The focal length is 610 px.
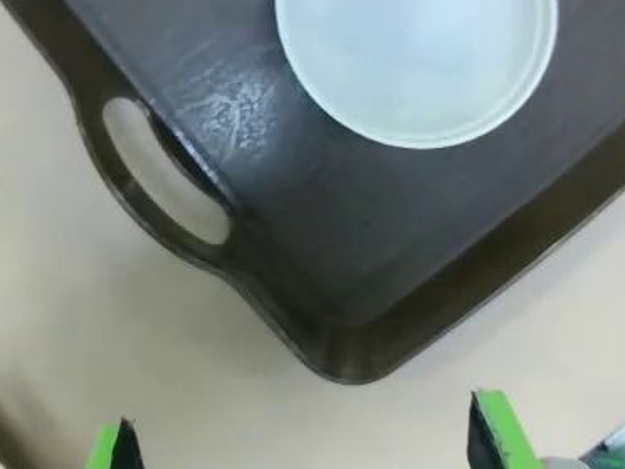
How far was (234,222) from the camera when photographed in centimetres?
29.8

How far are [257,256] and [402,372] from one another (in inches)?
4.51

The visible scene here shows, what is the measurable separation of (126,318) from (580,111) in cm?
27.1

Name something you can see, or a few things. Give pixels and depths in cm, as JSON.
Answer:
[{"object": "pale bluish bowl", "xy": [415, 2], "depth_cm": 25.9}]

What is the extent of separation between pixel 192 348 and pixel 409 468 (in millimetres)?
165

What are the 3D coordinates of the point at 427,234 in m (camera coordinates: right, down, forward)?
(0.061, 0.000, 0.319)

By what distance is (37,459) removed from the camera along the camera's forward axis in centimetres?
31.7

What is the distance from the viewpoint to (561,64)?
0.31 metres

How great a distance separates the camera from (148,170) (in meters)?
0.28

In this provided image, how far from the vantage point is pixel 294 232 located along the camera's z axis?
30.6cm

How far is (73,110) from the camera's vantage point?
26.8cm

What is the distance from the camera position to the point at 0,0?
24.3 centimetres

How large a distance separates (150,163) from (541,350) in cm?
26.2

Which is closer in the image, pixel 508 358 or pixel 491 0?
pixel 491 0

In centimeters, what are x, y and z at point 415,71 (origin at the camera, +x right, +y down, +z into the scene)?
(4.8, -7.3, 26.7)

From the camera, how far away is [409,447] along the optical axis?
36.7cm
